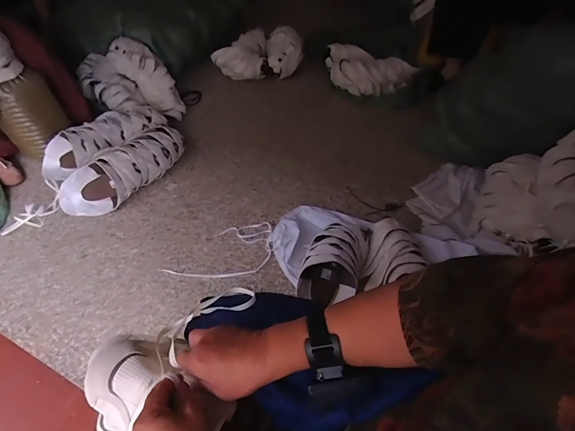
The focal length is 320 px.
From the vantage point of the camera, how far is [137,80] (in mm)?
1413

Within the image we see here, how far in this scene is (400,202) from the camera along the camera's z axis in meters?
1.08

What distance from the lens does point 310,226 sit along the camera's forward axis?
1.02 m

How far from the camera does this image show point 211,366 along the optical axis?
1.118 ft

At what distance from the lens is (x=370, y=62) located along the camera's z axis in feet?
4.47

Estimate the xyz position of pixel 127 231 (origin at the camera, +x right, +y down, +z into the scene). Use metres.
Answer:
(-0.526, 0.052, 1.054)

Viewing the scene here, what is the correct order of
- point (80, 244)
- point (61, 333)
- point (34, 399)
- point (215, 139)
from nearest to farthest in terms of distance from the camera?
point (34, 399) → point (61, 333) → point (80, 244) → point (215, 139)

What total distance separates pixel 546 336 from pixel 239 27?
1872 millimetres

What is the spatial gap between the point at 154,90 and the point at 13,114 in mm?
512

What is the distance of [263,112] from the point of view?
147.3cm

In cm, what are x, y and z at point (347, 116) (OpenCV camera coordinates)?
(23.5, -39.0, 126.5)

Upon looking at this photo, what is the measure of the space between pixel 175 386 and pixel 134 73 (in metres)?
1.43

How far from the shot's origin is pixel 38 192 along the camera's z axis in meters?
1.15

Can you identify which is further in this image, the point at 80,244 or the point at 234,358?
the point at 80,244

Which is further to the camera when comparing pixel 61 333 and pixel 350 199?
pixel 350 199

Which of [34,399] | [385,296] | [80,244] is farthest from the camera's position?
[80,244]

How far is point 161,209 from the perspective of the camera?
1111 mm

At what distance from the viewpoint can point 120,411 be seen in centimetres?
38.5

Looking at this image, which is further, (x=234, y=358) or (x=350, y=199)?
(x=350, y=199)

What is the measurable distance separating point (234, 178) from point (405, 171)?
2.052 feet

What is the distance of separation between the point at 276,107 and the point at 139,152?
0.64m

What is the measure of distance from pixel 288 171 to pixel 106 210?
65.2cm

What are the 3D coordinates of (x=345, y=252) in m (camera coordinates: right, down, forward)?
(0.150, 0.096, 0.833)
